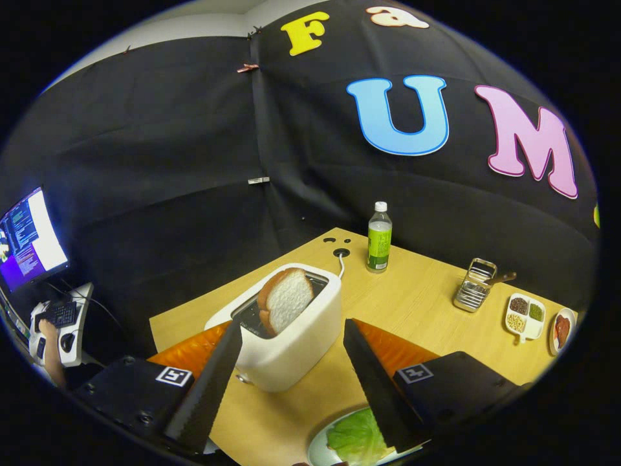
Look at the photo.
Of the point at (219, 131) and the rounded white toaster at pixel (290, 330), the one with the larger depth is the point at (219, 131).
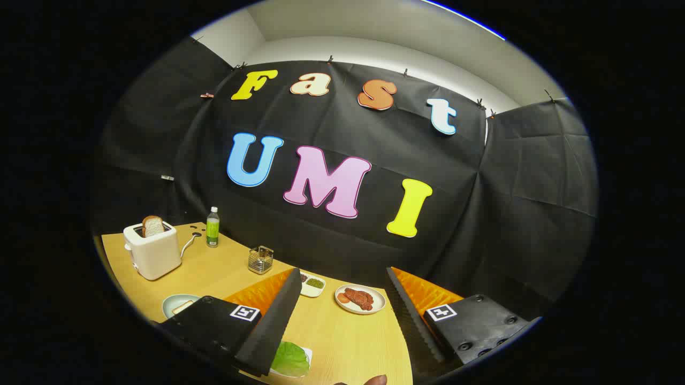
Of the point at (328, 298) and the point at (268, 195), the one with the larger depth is the point at (268, 195).
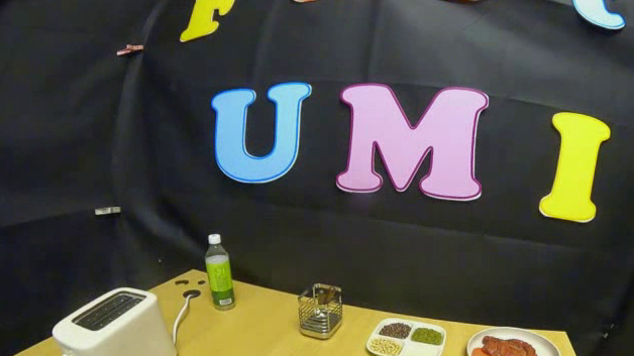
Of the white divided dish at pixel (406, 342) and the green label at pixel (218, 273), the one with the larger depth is the green label.
